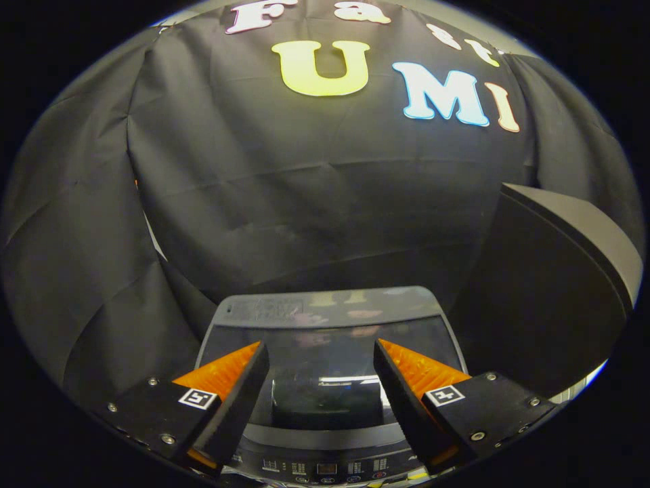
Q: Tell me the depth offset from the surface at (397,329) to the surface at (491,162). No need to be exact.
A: 338 mm.
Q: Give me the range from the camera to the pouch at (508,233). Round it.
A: Pouch not visible.
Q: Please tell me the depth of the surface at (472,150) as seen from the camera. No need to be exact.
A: 619 mm.
